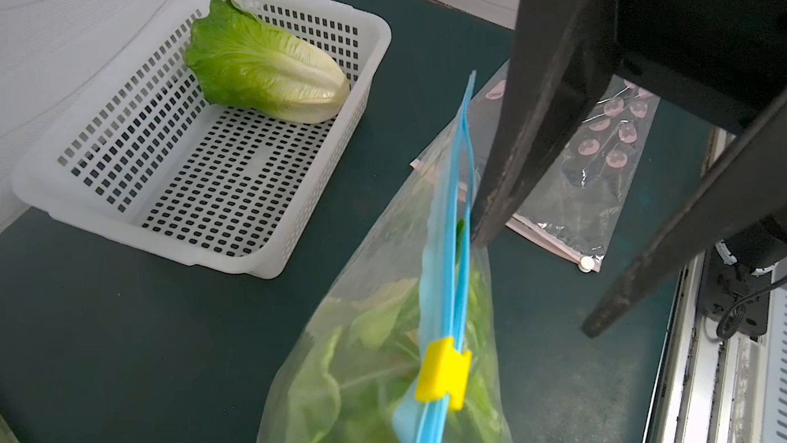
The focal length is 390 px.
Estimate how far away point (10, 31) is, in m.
0.395
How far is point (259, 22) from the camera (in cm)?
45.3
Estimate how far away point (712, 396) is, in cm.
40.2
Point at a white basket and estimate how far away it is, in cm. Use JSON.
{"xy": [117, 231], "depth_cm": 32.9}
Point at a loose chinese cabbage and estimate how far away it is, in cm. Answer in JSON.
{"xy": [267, 78], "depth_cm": 45.5}
